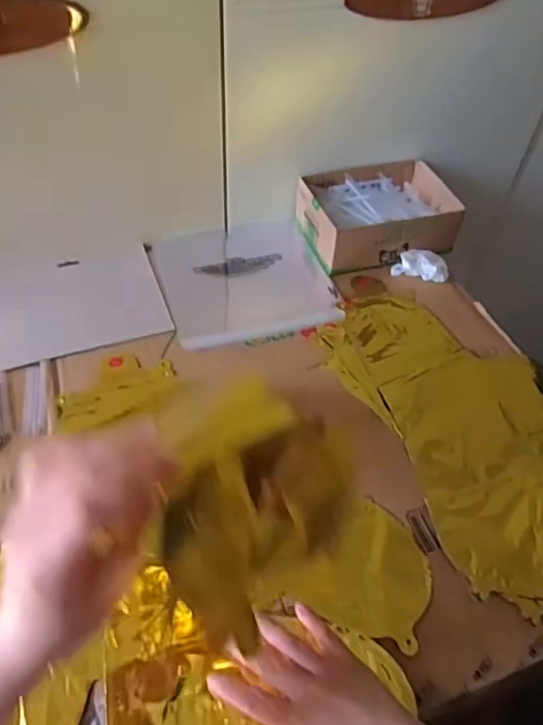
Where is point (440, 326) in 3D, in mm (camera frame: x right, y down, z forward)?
(200, -43, 669)

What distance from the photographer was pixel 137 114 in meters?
0.654

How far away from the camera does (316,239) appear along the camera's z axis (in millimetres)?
740

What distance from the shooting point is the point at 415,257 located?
0.726 m

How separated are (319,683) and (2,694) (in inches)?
8.55

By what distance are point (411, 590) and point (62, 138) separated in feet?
1.931

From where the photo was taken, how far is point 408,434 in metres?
0.572

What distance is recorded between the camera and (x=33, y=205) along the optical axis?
663 mm

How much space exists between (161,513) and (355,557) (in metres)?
0.263

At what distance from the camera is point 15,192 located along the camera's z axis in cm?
65.1

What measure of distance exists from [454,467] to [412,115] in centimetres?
47.7

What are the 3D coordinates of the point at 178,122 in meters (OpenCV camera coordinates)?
(-0.111, -0.287, 0.672)

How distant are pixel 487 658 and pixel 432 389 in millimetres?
254

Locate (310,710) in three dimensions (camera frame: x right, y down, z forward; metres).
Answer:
(0.027, 0.240, 0.394)

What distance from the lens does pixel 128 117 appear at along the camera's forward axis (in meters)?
0.651

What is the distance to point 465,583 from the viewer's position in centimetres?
49.0

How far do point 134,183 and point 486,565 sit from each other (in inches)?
21.97

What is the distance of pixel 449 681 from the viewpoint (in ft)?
1.456
